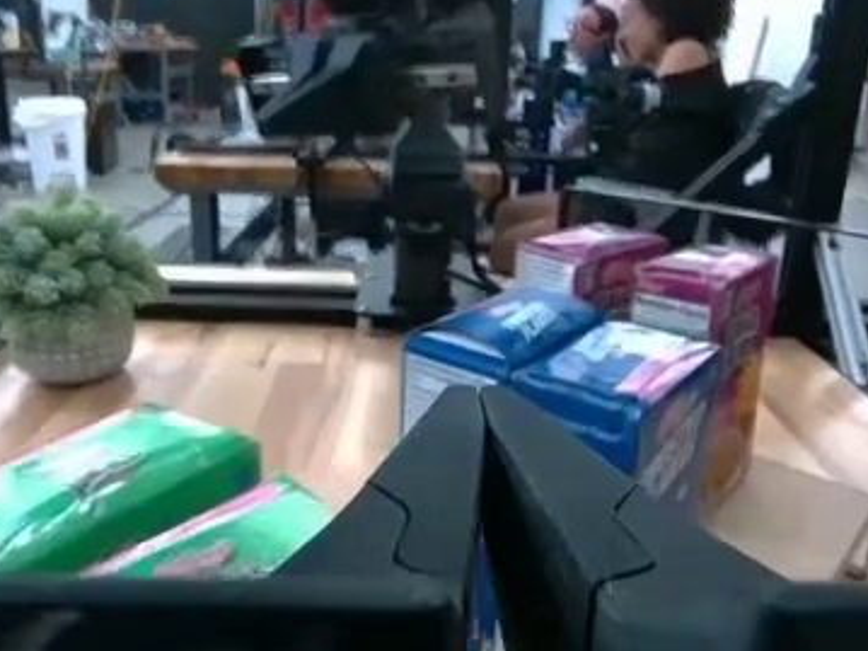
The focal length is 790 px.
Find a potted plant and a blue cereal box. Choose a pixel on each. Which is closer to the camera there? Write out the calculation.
Potted plant: pixel (56, 277), depth ≈ 55.6 cm
Blue cereal box: pixel (496, 337), depth ≈ 25.9 cm
Comparison: 25.9 < 55.6
Answer: blue cereal box
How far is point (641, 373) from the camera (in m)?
0.243
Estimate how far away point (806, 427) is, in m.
0.579
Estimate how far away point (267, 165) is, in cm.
174.0
